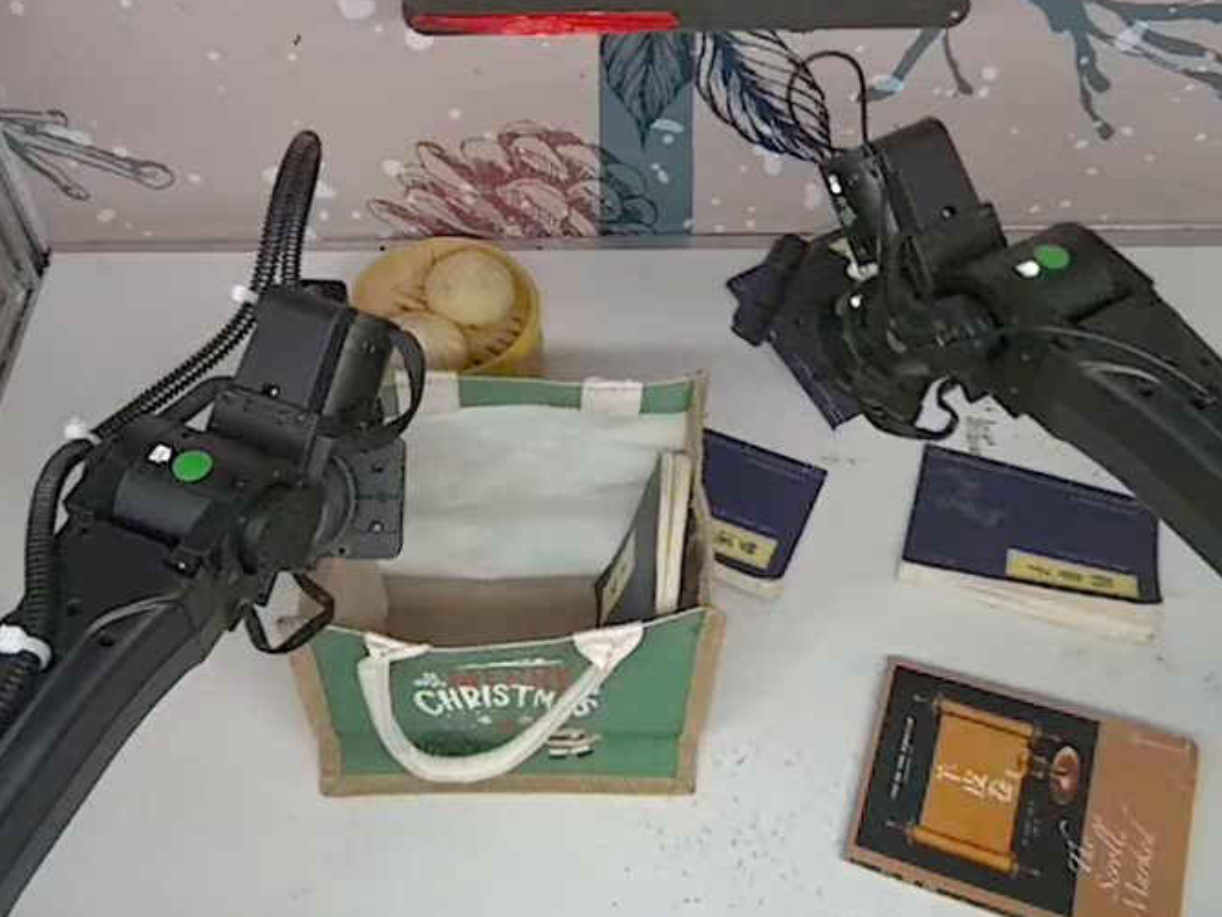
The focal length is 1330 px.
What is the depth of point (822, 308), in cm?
76.0
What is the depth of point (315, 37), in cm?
112.2
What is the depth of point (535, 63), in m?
1.143
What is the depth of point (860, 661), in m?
0.953
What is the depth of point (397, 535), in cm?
70.9
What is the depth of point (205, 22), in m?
1.100
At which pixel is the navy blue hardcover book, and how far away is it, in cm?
(952, 526), 102.8 cm
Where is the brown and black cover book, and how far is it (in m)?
(1014, 802), 0.878 m
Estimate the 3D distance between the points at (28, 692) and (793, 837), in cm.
56.9
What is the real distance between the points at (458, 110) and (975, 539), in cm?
56.9
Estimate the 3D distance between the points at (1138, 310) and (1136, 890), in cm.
45.7
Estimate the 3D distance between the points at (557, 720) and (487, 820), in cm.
15.7
